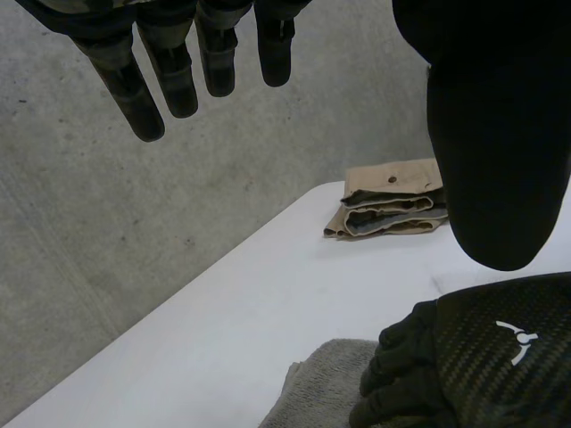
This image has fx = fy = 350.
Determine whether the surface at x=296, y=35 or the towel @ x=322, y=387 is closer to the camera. towel @ x=322, y=387
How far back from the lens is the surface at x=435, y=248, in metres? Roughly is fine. 0.49
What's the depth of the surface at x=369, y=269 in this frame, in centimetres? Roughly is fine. 51
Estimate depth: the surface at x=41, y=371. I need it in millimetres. 563
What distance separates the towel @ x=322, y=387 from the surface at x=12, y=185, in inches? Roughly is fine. 22
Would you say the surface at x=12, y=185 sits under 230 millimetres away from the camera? Nope.
